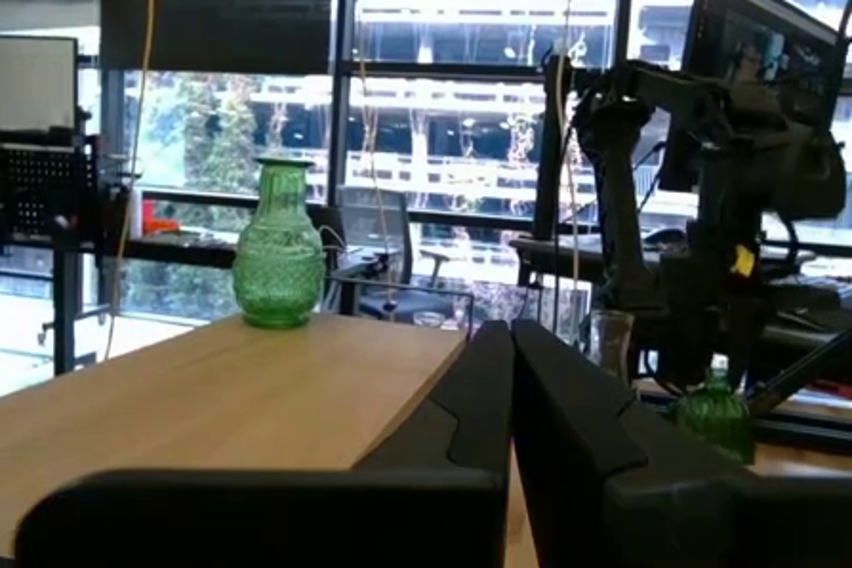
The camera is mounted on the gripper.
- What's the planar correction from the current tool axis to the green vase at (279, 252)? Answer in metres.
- The gripper should go 0.143 m to the left and 0.120 m down.
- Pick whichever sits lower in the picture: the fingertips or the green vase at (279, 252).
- The fingertips are lower in the picture.
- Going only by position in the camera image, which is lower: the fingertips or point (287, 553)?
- In the camera image, point (287, 553) appears lower than the fingertips.
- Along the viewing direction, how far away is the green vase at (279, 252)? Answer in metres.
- Estimated at 0.480 m.
